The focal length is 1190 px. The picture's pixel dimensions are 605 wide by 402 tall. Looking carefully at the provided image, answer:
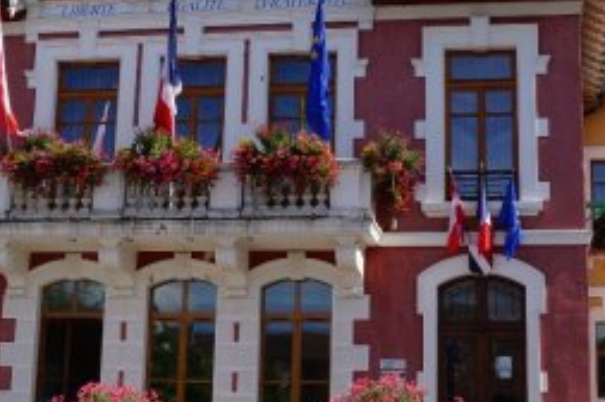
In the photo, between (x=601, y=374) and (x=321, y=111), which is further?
(x=601, y=374)

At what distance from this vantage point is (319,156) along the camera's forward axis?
719 inches

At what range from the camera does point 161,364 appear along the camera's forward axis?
1971 centimetres

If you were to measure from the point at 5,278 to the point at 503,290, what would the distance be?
8.30m

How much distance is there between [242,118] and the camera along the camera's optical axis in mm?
20188

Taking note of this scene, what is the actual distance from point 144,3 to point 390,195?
5639 mm

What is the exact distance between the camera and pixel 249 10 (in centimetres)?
2041

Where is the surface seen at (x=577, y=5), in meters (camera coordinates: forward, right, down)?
(19.46, 4.53, -3.21)

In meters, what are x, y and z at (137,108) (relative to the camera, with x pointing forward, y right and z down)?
(20.68, -2.85, -1.59)

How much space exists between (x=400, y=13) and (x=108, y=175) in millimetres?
5557

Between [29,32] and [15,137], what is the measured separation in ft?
7.51

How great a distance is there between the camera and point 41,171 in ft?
63.0

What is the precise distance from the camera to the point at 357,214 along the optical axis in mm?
18218

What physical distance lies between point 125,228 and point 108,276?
1.36m

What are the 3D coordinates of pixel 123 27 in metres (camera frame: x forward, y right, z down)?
(20.93, -3.14, -3.04)

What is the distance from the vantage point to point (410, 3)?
19956mm

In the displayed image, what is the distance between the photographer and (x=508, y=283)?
19095 millimetres

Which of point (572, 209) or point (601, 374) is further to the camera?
point (601, 374)

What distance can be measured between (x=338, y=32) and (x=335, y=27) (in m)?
0.10

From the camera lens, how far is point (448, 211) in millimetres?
19193
